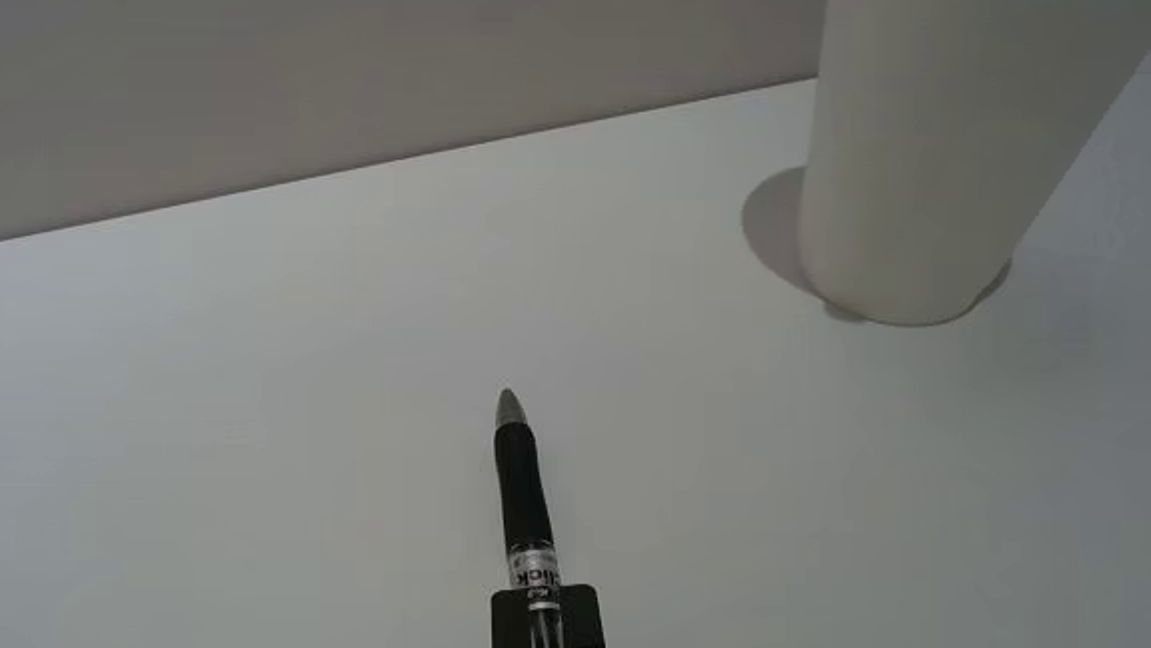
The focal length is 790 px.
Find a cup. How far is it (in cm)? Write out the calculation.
Pixel: (942, 121)
Edges: (819, 47), (1095, 127)
Size in the image = sqrt((1095 - 819)**2 + (127 - 47)**2) = 287 px
Physical size ~ 6.8 cm
Depth = focal length * physical size / size in the image = 790 * 6.8 / 287 = 18.7 cm
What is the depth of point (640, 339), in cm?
24.4
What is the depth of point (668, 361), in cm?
23.7
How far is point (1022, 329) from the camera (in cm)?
24.0
